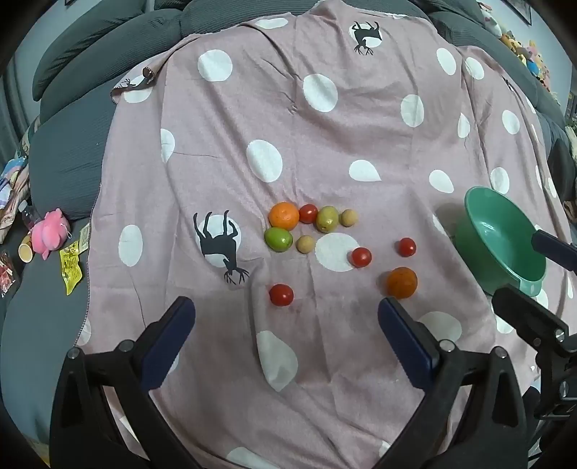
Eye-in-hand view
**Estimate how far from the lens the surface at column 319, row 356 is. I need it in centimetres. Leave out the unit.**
20.6

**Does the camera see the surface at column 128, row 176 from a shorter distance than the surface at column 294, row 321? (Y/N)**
N.

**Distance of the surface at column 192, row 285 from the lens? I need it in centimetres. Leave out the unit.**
27.7

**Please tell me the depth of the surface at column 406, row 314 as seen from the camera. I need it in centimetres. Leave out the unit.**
8.5

